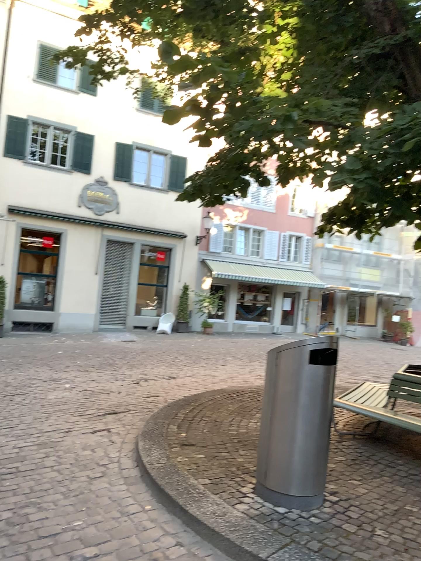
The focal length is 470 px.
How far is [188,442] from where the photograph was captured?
4.32 m

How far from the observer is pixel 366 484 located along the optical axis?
3594 millimetres

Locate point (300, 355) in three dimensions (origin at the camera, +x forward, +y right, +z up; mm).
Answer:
(3260, 634, -564)

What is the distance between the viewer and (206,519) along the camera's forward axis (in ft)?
9.57

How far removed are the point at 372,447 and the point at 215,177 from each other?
2.99 meters

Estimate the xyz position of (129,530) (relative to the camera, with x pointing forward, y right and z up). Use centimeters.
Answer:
(292, -50, -160)

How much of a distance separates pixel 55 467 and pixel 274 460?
185 cm

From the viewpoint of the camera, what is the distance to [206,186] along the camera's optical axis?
4.43 metres

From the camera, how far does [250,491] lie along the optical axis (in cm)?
329

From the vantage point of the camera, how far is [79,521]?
3004 mm

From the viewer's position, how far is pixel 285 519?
9.58 ft

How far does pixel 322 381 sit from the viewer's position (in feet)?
10.4

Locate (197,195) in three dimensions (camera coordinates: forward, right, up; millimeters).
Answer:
(4406, -116, 750)

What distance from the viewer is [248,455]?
4.05 metres
